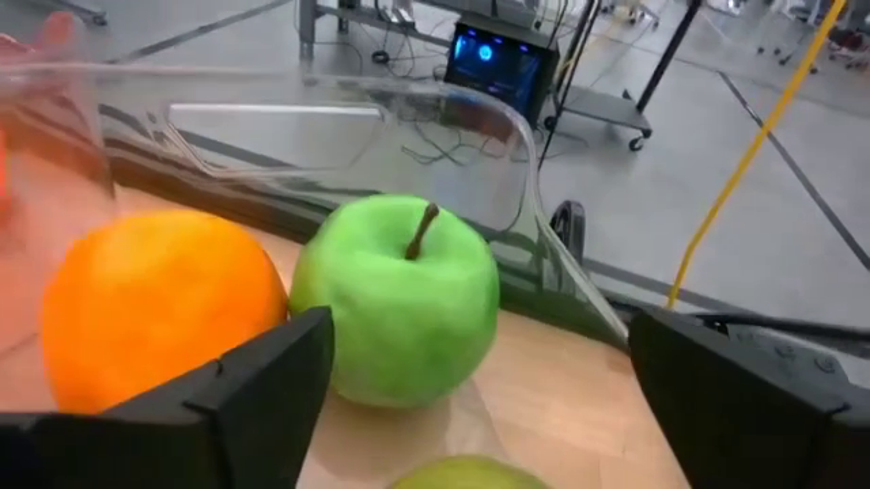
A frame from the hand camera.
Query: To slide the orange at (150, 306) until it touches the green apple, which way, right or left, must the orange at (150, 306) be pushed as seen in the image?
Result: right
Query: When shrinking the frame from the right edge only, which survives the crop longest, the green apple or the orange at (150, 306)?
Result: the orange
